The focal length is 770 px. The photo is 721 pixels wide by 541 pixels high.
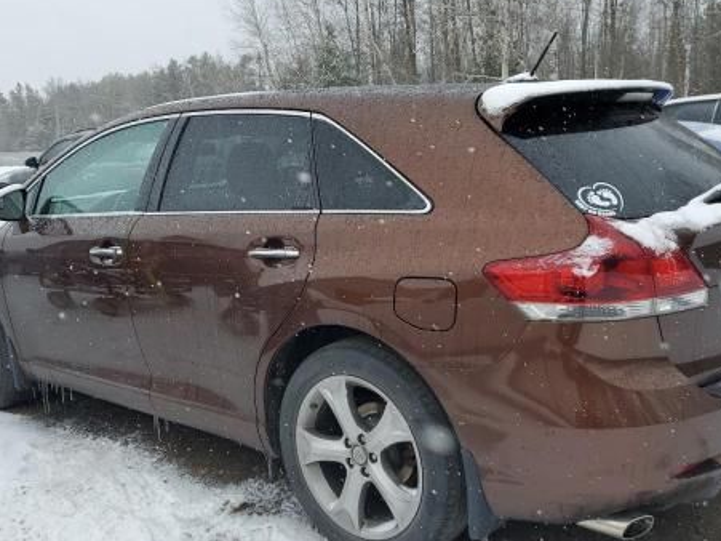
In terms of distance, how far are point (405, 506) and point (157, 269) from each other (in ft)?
4.79

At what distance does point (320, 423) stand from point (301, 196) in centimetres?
85

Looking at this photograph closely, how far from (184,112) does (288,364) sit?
1.30 metres

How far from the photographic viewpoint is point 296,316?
272cm

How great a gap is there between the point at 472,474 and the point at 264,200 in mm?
1287

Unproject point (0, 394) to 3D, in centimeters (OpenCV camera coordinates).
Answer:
(-208, 72, 439)

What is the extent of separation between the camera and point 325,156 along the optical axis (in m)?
2.81

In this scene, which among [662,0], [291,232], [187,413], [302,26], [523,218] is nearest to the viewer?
[523,218]

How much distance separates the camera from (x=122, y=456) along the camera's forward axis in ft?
12.3

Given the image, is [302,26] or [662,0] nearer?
[302,26]

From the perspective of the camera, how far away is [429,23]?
32.3 m

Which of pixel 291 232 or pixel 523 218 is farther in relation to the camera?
pixel 291 232

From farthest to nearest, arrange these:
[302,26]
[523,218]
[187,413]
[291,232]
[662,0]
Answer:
[662,0] → [302,26] → [187,413] → [291,232] → [523,218]

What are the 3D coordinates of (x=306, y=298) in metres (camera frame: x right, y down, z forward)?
(-0.19, 0.10, 2.68)

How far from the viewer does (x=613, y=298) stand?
212 centimetres

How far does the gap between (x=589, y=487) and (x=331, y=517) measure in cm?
98

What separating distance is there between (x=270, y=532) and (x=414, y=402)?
37.7 inches

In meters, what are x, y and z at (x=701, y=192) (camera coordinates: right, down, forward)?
(1.09, -0.25, 2.49)

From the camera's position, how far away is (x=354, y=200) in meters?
2.68

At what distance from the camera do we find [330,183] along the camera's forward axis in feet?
9.10

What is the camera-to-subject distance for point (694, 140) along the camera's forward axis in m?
2.93

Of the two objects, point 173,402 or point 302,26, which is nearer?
point 173,402

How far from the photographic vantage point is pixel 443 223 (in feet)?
7.90
